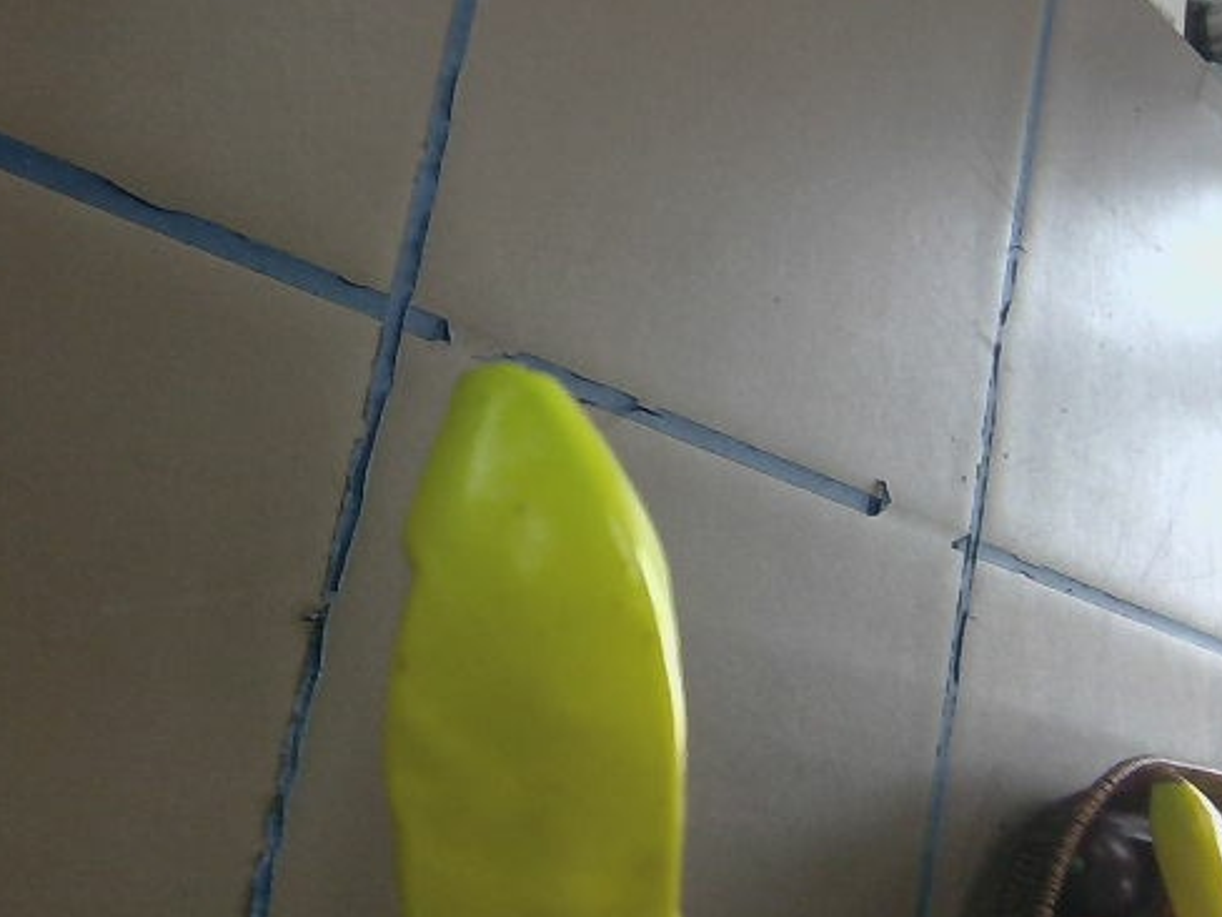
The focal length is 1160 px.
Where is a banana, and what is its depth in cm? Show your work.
Position in the image: (537, 685)
Edges: (391, 686), (679, 677)
Size in pixels = √((679 − 391)² + (686 − 677)²) = 288 px
Actual size ≈ 3.6 cm
Depth = focal length × actual size / size in pixels = 1160 × 3.6 / 288 = 14.5 cm
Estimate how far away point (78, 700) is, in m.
0.35
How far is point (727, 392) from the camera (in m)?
0.53
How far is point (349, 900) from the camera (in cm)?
40.9
